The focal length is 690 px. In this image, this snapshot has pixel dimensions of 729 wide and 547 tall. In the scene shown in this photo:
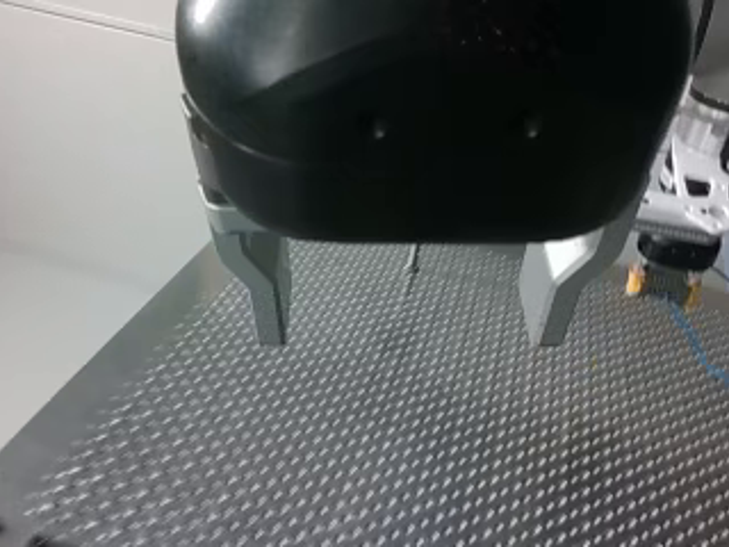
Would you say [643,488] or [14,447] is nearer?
[14,447]

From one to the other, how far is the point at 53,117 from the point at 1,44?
188mm

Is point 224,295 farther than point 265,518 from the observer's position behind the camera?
Yes

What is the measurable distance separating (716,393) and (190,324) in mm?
577

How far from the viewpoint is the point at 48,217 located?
1.842 meters

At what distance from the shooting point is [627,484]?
0.628 metres

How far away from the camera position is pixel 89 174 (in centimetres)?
173.3

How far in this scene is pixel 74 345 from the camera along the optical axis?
1.668 m

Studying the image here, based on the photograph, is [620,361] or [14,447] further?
[620,361]

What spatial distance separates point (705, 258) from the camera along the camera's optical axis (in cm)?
66.1

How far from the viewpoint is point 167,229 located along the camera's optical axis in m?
1.758

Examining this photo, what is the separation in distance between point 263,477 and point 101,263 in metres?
1.458

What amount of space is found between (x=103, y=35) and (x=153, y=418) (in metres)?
1.183

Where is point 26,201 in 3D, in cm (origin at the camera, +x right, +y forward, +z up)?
(-89.3, 183.5, 18.9)

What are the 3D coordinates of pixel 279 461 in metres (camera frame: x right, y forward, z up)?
(-0.073, 0.590, -0.162)

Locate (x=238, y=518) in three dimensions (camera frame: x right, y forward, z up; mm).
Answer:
(-99, 537, -192)

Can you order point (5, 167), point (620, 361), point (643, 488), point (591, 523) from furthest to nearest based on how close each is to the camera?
point (5, 167)
point (620, 361)
point (643, 488)
point (591, 523)

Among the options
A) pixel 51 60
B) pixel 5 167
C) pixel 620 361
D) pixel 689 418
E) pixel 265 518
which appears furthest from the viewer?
pixel 5 167

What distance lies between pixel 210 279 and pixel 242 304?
6.1 centimetres

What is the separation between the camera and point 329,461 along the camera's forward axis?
59.8 centimetres

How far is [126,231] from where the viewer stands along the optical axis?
1795 millimetres

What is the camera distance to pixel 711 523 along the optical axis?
0.604 m

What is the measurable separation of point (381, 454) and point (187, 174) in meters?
1.195
